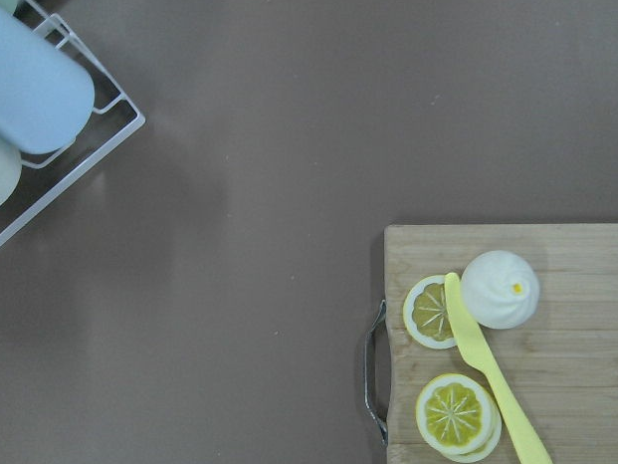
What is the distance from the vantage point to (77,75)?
12.94 inches

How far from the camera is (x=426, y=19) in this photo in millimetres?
423

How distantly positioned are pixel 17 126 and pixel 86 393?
224 millimetres

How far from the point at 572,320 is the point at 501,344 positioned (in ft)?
0.202

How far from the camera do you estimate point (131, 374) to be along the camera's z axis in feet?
1.291

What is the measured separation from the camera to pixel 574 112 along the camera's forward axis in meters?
0.408

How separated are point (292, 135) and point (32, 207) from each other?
0.778ft

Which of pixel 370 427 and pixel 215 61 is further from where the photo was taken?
pixel 215 61

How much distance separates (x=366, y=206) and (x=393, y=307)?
0.295 feet

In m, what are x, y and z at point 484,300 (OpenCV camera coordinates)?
(0.129, 0.050, 0.342)

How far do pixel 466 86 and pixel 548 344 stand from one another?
230 mm

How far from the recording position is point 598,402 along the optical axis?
36.3 cm

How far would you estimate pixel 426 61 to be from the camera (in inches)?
16.47

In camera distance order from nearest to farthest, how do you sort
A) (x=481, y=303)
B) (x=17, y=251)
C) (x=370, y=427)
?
(x=481, y=303), (x=370, y=427), (x=17, y=251)

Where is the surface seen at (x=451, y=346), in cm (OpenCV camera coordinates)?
(11.3, 9.1, 36.7)

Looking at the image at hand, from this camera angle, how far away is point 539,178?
1.321 ft

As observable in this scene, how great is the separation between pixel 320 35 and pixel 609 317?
344 millimetres

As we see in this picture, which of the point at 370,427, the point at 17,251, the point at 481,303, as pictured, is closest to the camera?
the point at 481,303

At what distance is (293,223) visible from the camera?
40.5cm

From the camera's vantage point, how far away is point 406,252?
383 mm

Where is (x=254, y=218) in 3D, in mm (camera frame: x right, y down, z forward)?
(-48, -12, 406)

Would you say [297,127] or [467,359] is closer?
[467,359]
